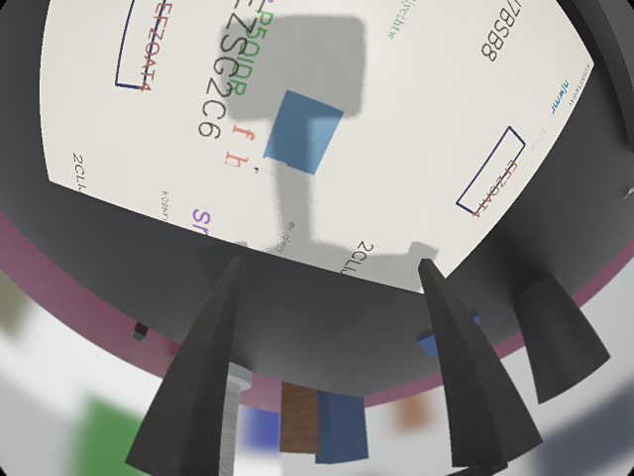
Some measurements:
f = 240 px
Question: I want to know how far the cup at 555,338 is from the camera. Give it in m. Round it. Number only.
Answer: 0.13

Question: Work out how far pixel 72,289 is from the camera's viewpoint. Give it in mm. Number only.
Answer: 1404

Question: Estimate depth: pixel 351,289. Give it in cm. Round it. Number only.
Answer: 16

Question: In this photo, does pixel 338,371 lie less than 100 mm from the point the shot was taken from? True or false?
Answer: false

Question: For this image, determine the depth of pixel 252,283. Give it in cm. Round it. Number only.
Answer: 16

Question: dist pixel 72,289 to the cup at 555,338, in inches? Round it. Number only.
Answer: 111

